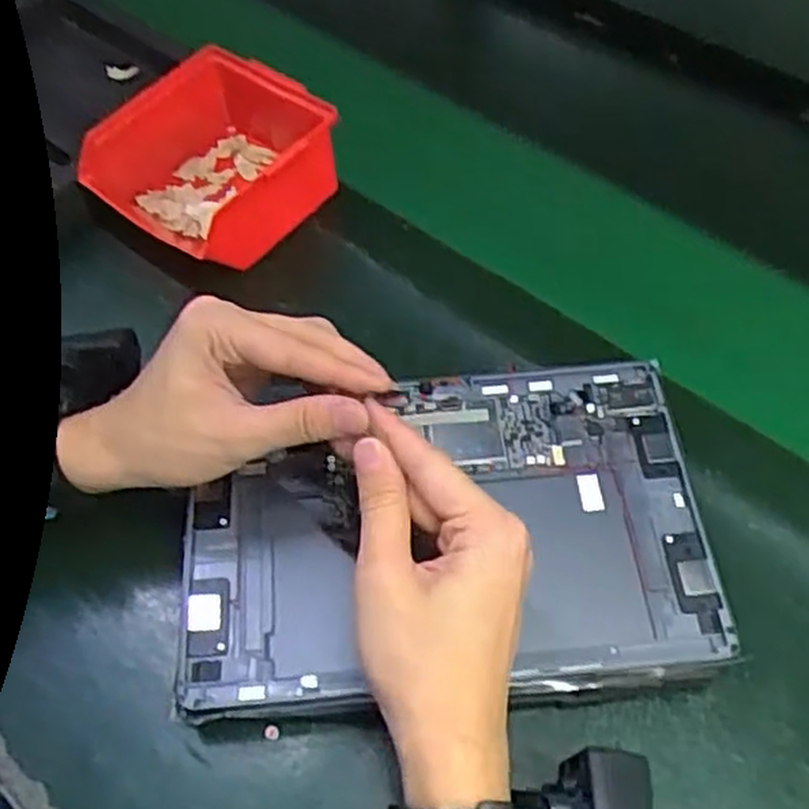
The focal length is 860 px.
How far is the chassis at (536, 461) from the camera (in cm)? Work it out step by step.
Edge pixels: (179, 581), (707, 535)
Physical span ≈ 26.8 cm
Span in the image = √((707 − 179)² + (581 − 535)²) = 530 px
Distance from the camera = focal length × physical span / span in the image = 860 × 26.8 / 530 = 43.5 cm
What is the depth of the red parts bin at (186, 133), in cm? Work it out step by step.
Edge pixels: (132, 97), (311, 214)
Physical span ≈ 14.6 cm
Span in the image = √((311 − 132)² + (214 − 97)²) = 214 px
Distance from the camera = focal length × physical span / span in the image = 860 × 14.6 / 214 = 58.7 cm
